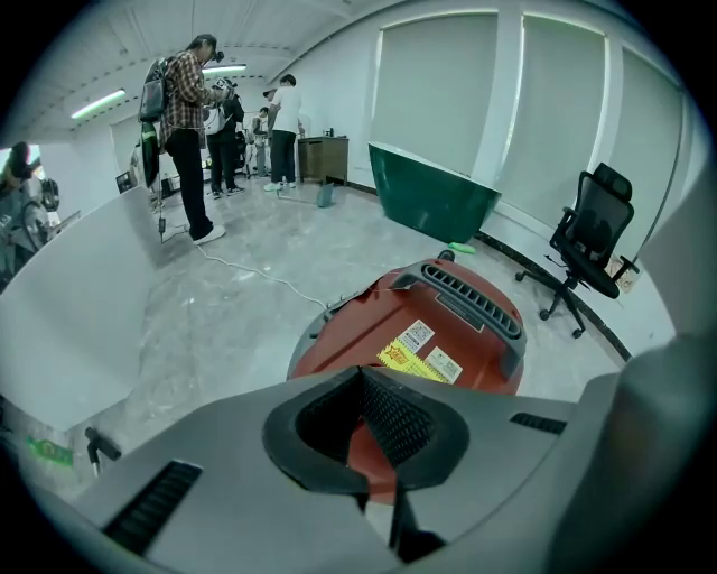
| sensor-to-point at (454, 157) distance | 1.48 metres |
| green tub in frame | yes |
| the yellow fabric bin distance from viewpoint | yellow fabric bin not found |
